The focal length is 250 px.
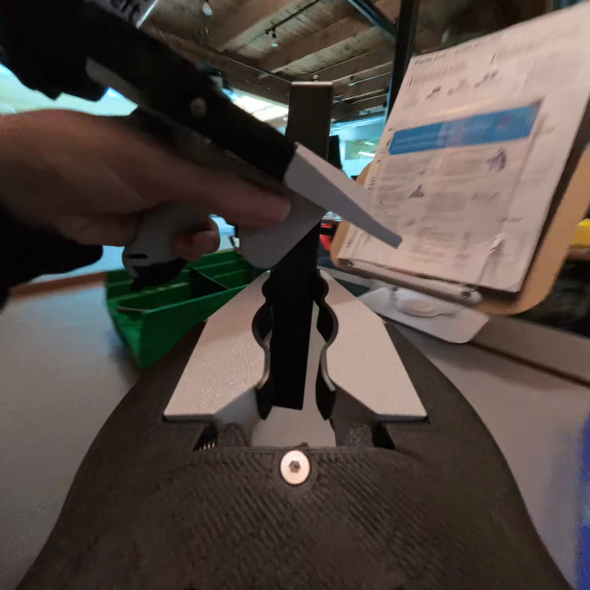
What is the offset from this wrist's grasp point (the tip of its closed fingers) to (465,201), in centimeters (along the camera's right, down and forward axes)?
(26.2, -13.0, 22.9)

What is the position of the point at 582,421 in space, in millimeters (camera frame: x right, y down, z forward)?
(324, 142, 279)

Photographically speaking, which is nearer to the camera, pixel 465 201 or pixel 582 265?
pixel 465 201

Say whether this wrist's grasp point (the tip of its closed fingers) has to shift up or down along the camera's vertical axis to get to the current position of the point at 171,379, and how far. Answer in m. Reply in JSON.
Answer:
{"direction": "down", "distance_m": 0.039}

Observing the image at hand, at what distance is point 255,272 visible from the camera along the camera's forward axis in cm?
57.3

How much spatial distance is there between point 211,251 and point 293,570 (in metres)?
0.139

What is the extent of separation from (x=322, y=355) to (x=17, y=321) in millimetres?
639

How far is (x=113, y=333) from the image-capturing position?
1.391ft

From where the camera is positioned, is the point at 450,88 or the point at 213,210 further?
the point at 450,88

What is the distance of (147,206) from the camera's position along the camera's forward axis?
115 mm

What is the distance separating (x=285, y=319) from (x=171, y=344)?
9.75 inches

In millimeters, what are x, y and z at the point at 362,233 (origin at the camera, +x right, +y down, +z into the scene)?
(131, -120, 480)

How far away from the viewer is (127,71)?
0.084 metres

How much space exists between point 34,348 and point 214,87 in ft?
1.641

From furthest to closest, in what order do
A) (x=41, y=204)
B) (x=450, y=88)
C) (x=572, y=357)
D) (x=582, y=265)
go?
(x=582, y=265) > (x=450, y=88) > (x=572, y=357) > (x=41, y=204)

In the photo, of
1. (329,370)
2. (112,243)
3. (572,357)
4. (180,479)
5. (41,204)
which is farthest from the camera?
(572,357)

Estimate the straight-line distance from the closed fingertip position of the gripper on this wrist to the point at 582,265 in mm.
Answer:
1687

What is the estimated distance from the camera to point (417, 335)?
1.439 feet

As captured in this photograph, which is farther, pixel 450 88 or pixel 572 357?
pixel 450 88

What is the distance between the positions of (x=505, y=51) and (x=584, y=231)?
1.326 meters

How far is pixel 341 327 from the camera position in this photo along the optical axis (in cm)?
9.1

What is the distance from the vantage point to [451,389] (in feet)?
0.228

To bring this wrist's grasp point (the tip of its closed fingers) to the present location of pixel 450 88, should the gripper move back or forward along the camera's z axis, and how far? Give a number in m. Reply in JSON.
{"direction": "forward", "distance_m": 0.289}

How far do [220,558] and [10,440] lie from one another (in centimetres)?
35.1

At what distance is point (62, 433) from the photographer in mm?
252

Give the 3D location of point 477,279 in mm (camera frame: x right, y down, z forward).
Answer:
(255, -22, 347)

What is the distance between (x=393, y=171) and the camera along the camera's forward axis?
0.468 metres
